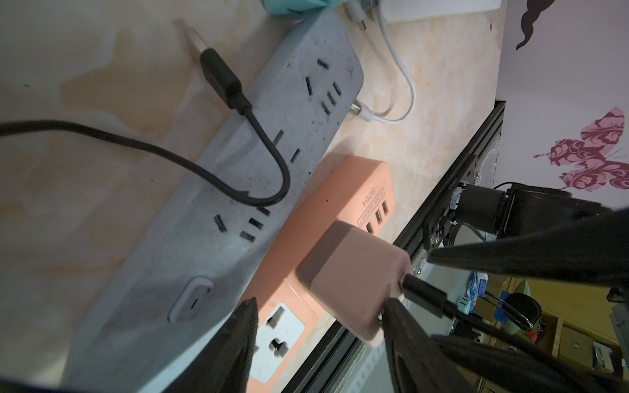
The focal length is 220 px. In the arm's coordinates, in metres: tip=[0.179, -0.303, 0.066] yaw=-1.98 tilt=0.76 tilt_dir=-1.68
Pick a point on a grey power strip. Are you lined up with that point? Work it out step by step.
Grey power strip: pixel (132, 351)
Spot straight below the gripper: (279, 280)
Gap right in the image ~ -0.060 m
Gap up in the image ~ 0.002 m
Image right, in the arm's axes = (cos(yaw), sin(yaw)) = (cos(-1.98), sin(-1.98)) = (-0.398, -0.917)
Image up, in the arm's axes = (-sin(yaw), cos(yaw)) = (0.917, -0.398)
Move = gap right * image right + gap up * image up = -0.060 * (-0.398, -0.917) + 0.002 * (0.917, -0.398) = (0.026, 0.054) m
Goal = tip + move = (0.179, -0.303) + (0.026, 0.054) = (0.205, -0.249) m
Distance to move = sqrt(0.026**2 + 0.054**2) = 0.060 m
Lined up (within 0.02 m)? 0.060 >= 0.02, so no
